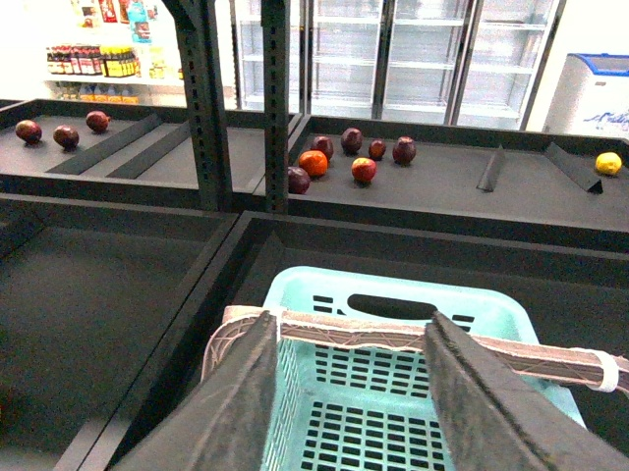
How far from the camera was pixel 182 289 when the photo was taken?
25.68 inches

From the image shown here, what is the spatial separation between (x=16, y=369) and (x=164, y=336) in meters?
0.253

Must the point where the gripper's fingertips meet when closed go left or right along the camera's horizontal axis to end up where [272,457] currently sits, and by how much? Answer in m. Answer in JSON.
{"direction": "left", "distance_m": 0.056}

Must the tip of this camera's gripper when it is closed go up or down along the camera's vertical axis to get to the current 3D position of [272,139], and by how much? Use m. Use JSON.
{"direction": "up", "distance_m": 0.230}

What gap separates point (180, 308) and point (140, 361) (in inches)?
4.41

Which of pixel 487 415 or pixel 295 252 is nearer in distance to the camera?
pixel 487 415

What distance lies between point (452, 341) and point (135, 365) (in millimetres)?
527

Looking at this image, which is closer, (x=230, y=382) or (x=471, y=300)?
(x=230, y=382)

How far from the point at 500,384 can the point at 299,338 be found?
196mm

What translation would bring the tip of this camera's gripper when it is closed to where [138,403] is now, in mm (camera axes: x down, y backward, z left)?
(174, -364, 220)

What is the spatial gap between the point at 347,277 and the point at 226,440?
424 mm

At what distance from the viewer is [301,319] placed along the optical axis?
262 millimetres

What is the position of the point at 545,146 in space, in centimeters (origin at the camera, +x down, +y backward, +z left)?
(-38.2, -157.3, -93.8)

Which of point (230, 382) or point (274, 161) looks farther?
point (274, 161)

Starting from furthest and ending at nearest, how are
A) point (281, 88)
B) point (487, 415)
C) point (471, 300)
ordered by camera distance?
point (281, 88) → point (471, 300) → point (487, 415)

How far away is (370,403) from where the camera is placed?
53.7 cm

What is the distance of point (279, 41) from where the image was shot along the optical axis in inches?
27.61

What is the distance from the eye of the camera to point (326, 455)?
48.5cm

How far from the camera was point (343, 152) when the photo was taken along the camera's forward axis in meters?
1.539

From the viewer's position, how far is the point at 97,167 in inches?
52.48

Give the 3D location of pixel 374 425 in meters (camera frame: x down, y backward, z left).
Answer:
(0.247, -0.522, -0.081)

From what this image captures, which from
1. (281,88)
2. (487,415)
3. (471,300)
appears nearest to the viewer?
(487,415)

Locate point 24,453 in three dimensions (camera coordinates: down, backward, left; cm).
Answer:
(26.6, -48.7, 36.2)

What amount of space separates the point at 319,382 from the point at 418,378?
0.433ft

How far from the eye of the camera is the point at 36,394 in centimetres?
55.8

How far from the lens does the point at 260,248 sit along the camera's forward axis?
2.819 feet

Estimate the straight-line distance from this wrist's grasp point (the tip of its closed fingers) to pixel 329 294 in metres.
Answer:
0.394
